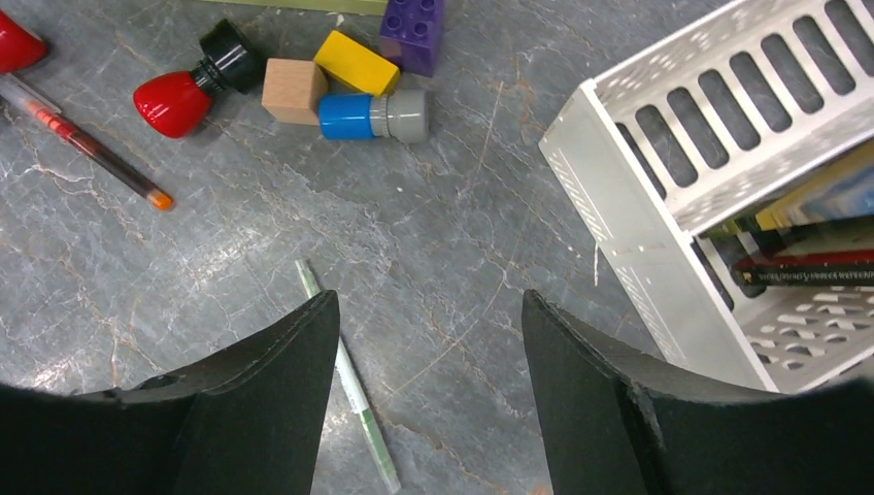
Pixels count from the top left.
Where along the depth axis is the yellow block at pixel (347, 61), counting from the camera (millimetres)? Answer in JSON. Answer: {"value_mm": 282}
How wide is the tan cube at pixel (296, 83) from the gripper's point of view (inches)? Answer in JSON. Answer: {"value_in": 1.4}
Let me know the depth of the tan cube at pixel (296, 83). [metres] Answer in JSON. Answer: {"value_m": 0.263}
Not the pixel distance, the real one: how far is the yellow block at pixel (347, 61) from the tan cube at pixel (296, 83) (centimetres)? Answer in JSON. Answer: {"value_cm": 3.9}
